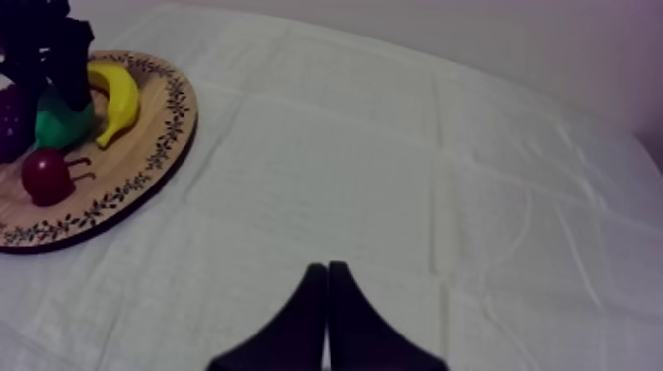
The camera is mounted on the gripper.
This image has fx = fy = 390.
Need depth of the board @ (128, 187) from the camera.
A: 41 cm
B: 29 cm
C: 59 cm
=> B: 29 cm
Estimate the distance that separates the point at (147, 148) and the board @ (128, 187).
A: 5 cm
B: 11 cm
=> A: 5 cm
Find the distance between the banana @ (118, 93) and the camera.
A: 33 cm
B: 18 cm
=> A: 33 cm
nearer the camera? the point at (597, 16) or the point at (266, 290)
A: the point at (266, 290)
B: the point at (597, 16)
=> A: the point at (266, 290)
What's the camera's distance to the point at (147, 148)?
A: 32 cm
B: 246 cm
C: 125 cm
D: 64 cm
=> A: 32 cm
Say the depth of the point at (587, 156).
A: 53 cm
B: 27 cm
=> A: 53 cm
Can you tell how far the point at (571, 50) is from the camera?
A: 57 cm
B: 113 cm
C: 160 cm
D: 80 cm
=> A: 57 cm
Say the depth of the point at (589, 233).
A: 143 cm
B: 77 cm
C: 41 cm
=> C: 41 cm
